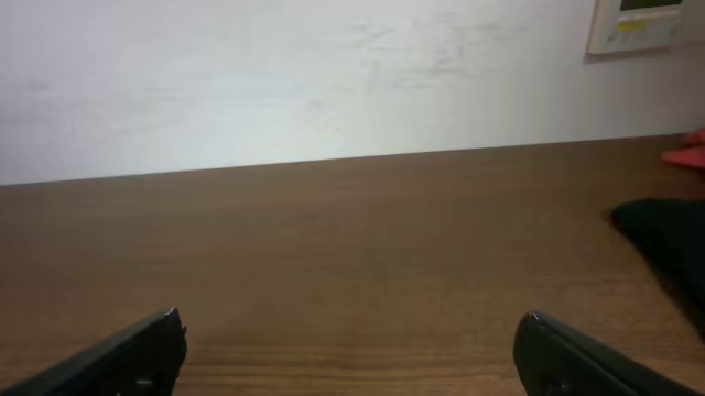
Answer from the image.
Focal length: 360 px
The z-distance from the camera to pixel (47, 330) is 33.9 cm.
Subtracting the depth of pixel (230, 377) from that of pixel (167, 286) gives 10.1 cm.
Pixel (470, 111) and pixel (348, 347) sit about 44.7 cm from each other.
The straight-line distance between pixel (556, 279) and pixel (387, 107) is 36.7 cm.
